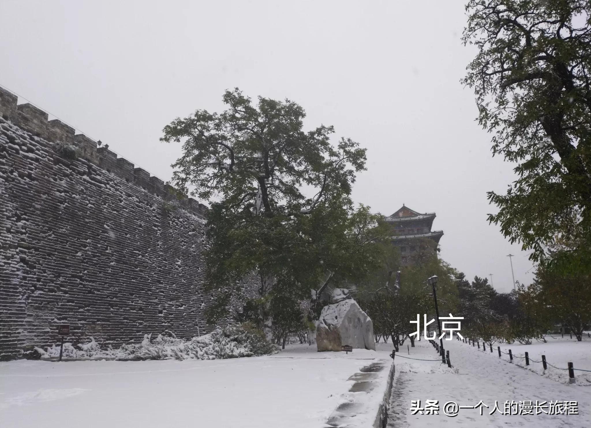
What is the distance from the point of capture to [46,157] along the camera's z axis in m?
11.1

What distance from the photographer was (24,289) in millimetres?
9742

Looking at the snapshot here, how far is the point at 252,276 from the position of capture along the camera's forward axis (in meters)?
25.0

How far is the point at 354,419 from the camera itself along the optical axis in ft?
10.8

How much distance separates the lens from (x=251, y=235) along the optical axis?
42.3 feet

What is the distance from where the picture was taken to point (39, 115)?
11.2m

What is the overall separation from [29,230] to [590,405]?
40.0 feet

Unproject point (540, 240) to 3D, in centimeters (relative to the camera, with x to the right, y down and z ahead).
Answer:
(466, 51, 748)

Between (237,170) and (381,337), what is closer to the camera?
(237,170)

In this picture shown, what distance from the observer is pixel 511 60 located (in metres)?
8.45

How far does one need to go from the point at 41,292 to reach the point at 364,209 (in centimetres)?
1346

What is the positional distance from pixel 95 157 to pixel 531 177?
12.6m

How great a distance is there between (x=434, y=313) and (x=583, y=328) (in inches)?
359

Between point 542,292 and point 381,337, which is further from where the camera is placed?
point 381,337

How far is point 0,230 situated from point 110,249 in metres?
3.77

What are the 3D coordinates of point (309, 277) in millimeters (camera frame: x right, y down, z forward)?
(457, 2131, 13133)

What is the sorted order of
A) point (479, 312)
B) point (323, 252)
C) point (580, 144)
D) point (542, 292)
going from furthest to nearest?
point (479, 312), point (542, 292), point (323, 252), point (580, 144)

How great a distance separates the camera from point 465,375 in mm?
9430

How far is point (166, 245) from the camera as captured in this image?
1641 cm

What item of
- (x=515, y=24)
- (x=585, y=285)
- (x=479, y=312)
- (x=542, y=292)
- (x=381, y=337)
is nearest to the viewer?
(x=515, y=24)

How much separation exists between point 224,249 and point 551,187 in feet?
34.6

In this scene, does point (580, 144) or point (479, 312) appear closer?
point (580, 144)

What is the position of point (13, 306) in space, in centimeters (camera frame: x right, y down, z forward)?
(-674, 220, 941)
